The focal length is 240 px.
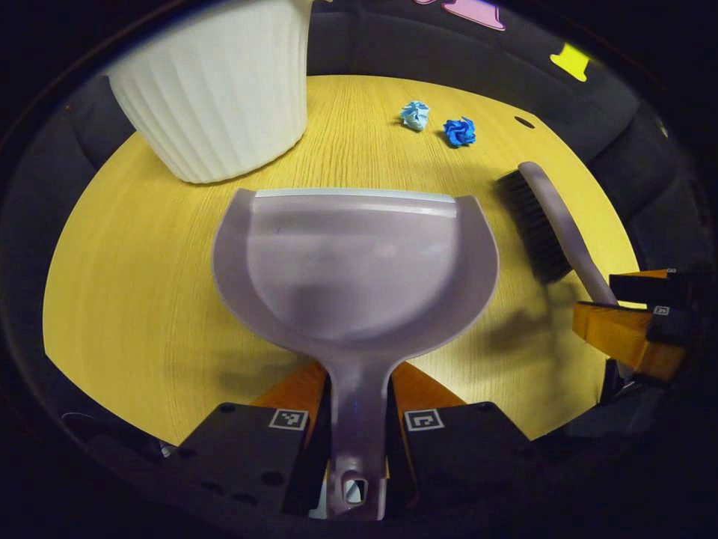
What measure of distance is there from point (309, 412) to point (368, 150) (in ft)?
0.86

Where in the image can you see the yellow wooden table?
(125,284)

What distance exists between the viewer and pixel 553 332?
172 mm

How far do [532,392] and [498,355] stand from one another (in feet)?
0.23

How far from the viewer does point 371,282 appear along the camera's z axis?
16.5 centimetres

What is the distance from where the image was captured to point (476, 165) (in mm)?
238

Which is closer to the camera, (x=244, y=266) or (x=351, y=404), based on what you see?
(x=351, y=404)

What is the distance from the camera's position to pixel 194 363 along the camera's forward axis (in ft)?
0.47

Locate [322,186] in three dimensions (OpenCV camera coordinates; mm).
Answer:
(-34, -89, 210)

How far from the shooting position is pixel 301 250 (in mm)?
167

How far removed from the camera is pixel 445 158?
23.6 centimetres

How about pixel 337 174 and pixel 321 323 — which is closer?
pixel 321 323

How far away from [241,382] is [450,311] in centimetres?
16.0

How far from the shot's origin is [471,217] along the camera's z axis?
6.62 inches

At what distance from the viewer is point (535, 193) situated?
182 millimetres

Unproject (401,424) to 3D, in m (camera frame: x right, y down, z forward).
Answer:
(0.016, 0.066, 0.072)

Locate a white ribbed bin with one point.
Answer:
(214, 90)

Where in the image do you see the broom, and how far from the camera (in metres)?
(552, 217), 0.166 metres

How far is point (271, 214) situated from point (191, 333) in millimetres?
127

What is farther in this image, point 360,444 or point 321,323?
point 321,323

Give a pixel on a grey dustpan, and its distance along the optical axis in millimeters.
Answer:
(357,262), 168 millimeters
